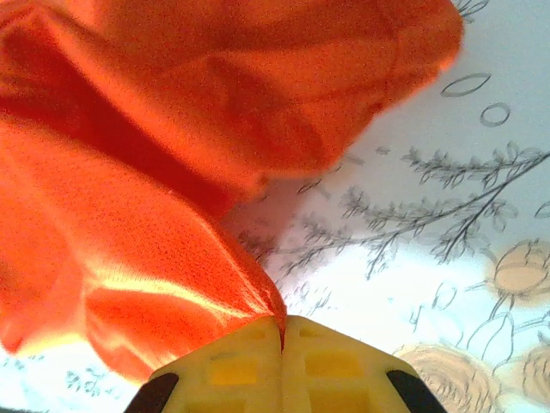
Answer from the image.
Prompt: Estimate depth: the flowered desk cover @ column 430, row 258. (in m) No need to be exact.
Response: 0.11 m

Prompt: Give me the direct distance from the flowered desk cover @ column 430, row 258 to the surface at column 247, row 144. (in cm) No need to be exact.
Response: 7 cm

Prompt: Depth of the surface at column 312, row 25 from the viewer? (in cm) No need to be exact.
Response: 9 cm

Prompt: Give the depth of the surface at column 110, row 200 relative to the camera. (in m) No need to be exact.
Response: 0.12 m

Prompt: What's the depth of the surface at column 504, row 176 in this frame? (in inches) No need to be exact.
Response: 4 in

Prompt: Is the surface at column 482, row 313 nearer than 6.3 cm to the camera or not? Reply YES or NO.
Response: NO

